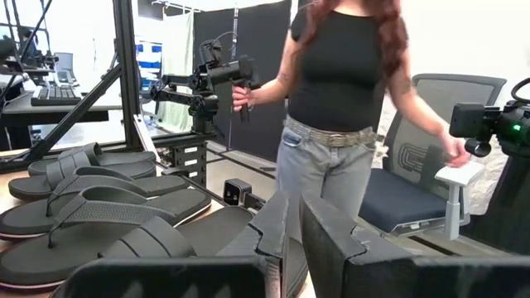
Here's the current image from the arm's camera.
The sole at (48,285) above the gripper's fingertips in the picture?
no
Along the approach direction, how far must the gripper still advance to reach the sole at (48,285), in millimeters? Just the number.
122
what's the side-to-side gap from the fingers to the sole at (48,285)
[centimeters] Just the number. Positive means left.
24.7
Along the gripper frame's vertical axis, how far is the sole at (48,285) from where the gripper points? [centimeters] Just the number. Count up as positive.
-17.9
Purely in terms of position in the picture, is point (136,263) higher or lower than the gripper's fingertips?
lower
